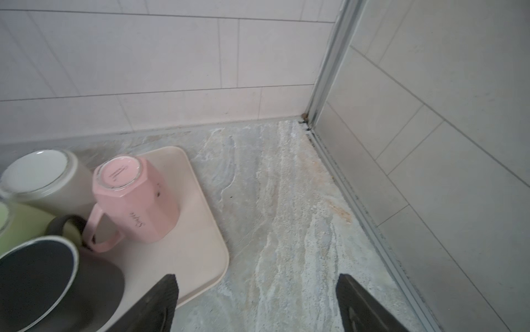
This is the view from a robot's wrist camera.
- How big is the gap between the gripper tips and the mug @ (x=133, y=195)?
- 7.7 inches.
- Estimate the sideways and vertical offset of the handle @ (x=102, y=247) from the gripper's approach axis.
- 8.5 inches left / 4.3 inches down.
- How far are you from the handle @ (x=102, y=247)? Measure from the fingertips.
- 10.7 inches.
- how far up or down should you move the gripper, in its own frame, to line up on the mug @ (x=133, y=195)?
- 1.1 inches down.
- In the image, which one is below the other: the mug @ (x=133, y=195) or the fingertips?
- The fingertips.
